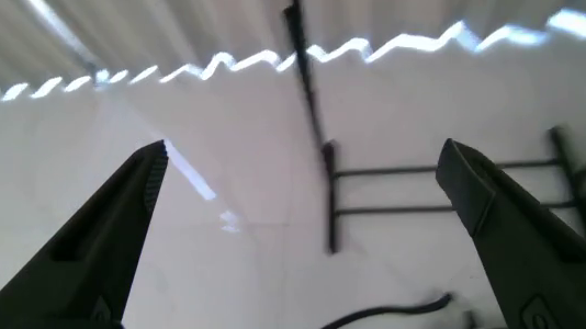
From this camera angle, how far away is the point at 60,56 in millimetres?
1457

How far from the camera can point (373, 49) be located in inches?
55.46

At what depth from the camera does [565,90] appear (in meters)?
1.236

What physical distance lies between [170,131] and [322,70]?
2.133ft

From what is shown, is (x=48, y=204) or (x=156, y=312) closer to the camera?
(x=156, y=312)

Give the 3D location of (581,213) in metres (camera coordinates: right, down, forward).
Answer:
(0.818, 0.139, 1.050)

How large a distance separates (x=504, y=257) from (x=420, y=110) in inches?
46.74

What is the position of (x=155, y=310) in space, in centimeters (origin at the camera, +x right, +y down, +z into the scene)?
(-43.3, 46.0, 109.2)

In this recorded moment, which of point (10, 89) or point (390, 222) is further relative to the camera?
point (10, 89)

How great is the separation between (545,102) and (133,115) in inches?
60.49

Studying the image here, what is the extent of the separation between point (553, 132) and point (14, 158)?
2049mm

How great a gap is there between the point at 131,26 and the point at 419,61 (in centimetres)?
112.2

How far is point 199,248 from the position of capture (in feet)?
3.826

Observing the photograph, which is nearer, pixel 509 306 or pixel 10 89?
pixel 509 306

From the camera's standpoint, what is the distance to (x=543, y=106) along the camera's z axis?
1.223 m

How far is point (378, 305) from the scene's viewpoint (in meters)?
1.019

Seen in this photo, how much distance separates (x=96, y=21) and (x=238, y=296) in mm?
1143

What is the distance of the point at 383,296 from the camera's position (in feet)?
3.368

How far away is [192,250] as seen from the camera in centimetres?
116.6

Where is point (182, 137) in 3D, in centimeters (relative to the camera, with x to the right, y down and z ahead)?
(-43.3, -10.4, 137.0)

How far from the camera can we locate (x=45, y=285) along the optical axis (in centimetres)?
12.8

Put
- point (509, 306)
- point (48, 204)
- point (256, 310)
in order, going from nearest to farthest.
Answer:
point (509, 306), point (256, 310), point (48, 204)

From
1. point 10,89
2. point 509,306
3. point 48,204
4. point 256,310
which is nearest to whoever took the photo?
point 509,306
